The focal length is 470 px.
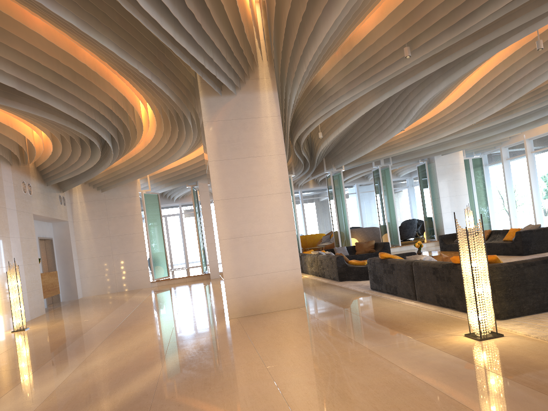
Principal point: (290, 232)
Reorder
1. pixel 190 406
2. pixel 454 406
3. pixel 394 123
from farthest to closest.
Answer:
pixel 394 123 > pixel 190 406 > pixel 454 406

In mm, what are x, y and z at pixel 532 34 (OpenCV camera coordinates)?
(4054, -3327, 7958)

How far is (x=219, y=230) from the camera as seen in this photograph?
294 inches

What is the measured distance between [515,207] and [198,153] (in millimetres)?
12287

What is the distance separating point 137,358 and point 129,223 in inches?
471

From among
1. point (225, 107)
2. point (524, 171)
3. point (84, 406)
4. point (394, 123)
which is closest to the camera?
point (84, 406)

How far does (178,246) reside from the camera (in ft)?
79.2

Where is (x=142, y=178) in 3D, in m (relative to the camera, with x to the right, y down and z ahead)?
(-5.40, -1.99, 17.34)

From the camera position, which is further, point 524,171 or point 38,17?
point 524,171

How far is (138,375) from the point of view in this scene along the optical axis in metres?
4.69

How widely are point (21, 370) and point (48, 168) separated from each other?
869 centimetres

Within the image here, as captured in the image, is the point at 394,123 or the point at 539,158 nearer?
the point at 394,123

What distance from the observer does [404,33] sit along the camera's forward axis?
6730 mm

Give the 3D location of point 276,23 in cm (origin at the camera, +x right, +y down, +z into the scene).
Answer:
(-19, -299, 678)

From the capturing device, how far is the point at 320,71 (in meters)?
8.57

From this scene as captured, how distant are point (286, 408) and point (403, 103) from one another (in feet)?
28.6

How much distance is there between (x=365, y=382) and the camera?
141 inches

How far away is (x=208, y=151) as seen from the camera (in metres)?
7.47

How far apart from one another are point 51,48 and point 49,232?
34.6 ft

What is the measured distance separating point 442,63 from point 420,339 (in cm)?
478

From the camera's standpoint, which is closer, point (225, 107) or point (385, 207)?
point (225, 107)

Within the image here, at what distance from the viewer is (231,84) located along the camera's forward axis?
732 cm

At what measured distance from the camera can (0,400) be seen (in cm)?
445
